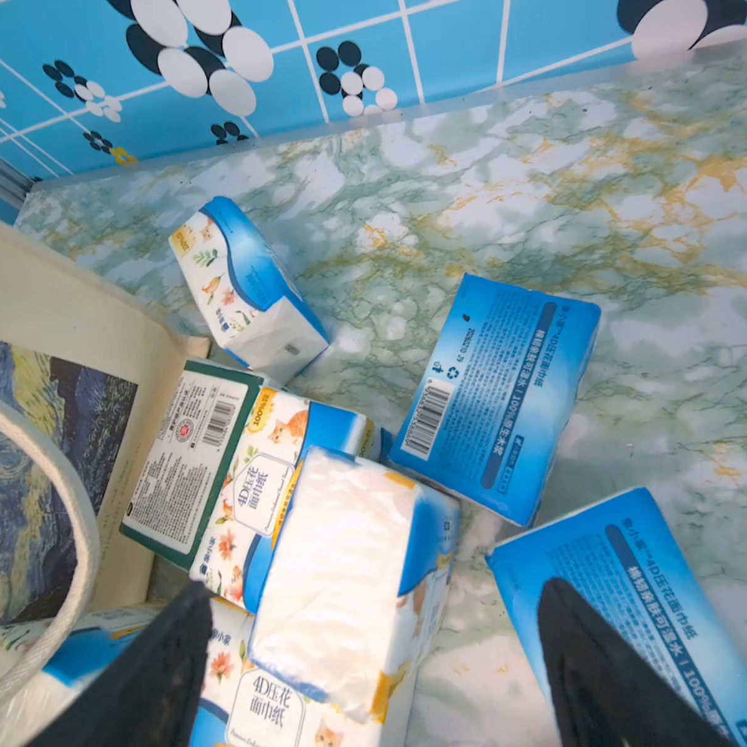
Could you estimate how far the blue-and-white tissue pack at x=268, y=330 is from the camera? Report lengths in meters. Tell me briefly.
0.322 m from the camera.
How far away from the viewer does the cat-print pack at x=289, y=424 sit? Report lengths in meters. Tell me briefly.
0.288 m or so.
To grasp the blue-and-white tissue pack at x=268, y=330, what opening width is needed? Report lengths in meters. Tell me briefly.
Probably around 0.069 m.
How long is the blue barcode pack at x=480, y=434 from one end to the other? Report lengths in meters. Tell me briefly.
Around 0.126 m, longest side.
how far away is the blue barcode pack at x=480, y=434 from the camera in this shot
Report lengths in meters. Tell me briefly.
It's roughly 0.247 m from the lens.
